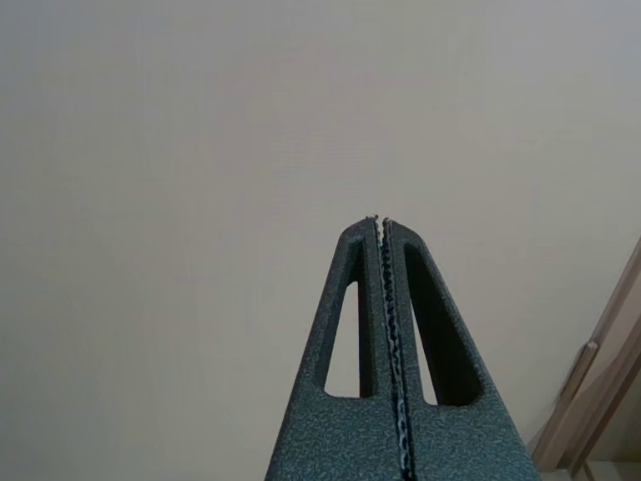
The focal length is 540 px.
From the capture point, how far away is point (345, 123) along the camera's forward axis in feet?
1.630

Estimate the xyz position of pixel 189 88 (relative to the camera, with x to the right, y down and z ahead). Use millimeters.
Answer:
(-112, -129, 461)

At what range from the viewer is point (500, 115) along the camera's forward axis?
51.1 cm

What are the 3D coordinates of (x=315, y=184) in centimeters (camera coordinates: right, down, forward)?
(-0.5, -5.4, 53.1)

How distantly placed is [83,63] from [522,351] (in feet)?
2.087

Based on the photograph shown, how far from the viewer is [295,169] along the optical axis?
51.9 cm

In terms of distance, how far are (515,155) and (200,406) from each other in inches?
20.00

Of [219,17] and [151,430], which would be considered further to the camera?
[151,430]

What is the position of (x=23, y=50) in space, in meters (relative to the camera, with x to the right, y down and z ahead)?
(-0.235, -0.150, 0.427)

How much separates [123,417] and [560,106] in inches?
25.43

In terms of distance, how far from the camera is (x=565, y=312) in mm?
698

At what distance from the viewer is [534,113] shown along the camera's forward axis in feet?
1.689

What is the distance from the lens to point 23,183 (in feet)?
1.614

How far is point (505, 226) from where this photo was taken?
0.595 meters

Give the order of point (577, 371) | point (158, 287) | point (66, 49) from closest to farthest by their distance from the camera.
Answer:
1. point (66, 49)
2. point (158, 287)
3. point (577, 371)

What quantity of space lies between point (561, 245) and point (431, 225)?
0.559 ft

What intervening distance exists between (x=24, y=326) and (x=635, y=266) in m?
0.727

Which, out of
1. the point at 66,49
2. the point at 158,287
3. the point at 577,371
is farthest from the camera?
the point at 577,371

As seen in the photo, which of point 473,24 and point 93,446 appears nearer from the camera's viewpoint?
point 473,24

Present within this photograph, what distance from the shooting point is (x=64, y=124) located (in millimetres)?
465

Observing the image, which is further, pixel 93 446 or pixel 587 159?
pixel 93 446

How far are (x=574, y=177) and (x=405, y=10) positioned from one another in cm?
26.3

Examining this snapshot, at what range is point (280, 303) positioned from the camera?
2.040 feet
